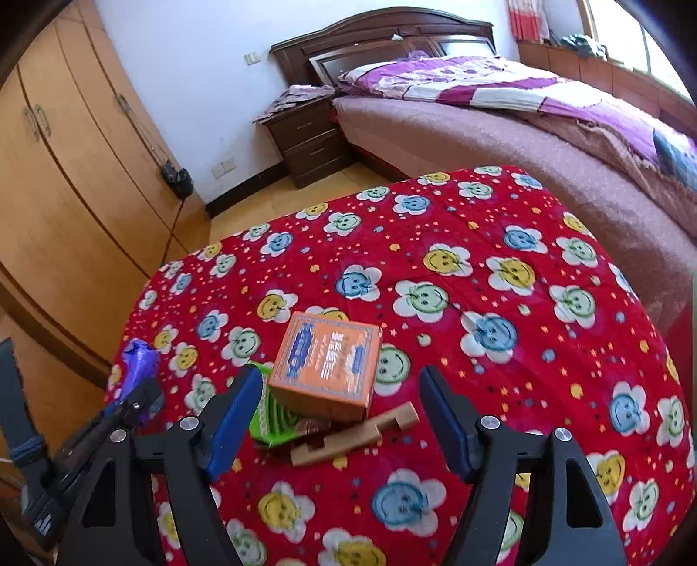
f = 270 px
The green packet @ (279, 418) has a depth from the camera of 0.146m.
The camera sees the orange box @ (327, 370) at a depth of 0.121m.
The straight-line distance between the bed @ (501, 131) and the green packet @ (279, 418) is 0.828m.
The estimated distance from the point at (157, 262) to the orange box @ (327, 370) is 1.009m.
Of the bed @ (501, 131) and the point at (505, 283), the one nearer the lens is the point at (505, 283).
